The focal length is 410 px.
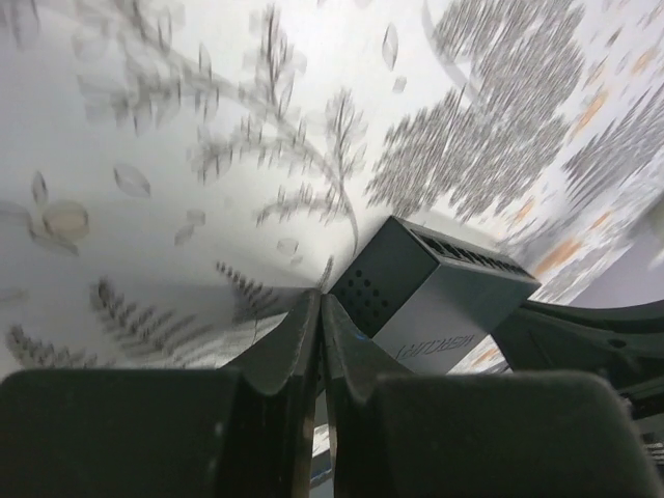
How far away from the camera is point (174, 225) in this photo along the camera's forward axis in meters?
0.091

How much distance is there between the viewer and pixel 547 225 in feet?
0.860

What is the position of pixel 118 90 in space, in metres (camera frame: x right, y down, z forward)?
(-0.033, -0.026, 0.066)

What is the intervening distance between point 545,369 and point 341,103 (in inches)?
9.58

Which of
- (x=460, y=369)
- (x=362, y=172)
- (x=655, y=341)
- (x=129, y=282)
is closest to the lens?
(x=129, y=282)

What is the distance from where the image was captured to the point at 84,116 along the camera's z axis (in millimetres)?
65

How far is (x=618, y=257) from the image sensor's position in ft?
1.978

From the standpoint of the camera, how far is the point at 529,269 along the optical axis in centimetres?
32.0

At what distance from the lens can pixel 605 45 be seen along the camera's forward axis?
0.143 meters

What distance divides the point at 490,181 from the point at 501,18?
0.074 meters

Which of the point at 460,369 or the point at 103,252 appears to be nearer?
the point at 103,252

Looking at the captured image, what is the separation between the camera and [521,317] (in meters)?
0.265

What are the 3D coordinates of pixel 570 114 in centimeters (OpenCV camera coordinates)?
(10.2, -5.7, 16.7)

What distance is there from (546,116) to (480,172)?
0.109ft

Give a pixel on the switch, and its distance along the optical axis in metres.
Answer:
(446, 301), 0.165 metres

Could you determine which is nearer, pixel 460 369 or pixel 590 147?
pixel 590 147

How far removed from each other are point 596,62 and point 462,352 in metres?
0.166

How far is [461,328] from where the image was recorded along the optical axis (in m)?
0.208
